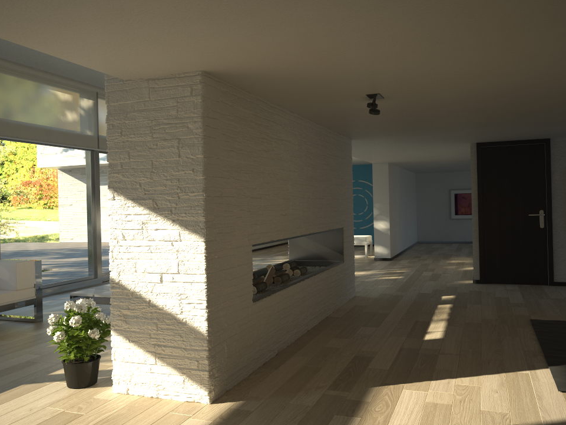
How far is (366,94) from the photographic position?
12.5ft

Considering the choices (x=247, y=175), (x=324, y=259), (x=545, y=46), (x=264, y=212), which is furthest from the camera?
(x=324, y=259)

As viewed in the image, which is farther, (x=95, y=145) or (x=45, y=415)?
(x=95, y=145)

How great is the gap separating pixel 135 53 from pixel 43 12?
2.04ft

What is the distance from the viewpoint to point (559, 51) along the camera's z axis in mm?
2812

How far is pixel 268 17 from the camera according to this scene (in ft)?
7.26

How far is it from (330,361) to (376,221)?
22.3ft

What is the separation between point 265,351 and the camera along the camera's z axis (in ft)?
12.7

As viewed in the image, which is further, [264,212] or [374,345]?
[374,345]

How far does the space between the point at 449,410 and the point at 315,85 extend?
7.06 feet

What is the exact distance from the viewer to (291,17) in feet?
7.26

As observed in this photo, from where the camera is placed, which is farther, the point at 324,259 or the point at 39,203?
the point at 39,203

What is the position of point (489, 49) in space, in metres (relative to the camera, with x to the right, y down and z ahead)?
(1.10, -0.86, 2.75)

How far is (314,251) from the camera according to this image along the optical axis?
620cm

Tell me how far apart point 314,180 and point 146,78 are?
7.41ft

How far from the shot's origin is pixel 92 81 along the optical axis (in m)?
7.73

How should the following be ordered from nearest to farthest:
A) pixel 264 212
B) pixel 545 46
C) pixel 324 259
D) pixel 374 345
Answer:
pixel 545 46 < pixel 264 212 < pixel 374 345 < pixel 324 259

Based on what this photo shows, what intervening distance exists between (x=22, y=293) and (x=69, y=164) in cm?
279

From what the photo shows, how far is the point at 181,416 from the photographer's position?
2.92 metres

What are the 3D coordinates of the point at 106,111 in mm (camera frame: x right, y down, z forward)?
(-2793, -1603, 8270)

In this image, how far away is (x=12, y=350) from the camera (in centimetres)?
440

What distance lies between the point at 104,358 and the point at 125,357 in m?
0.94

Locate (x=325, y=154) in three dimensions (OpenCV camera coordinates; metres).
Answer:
(0.45, -0.60, 5.44)
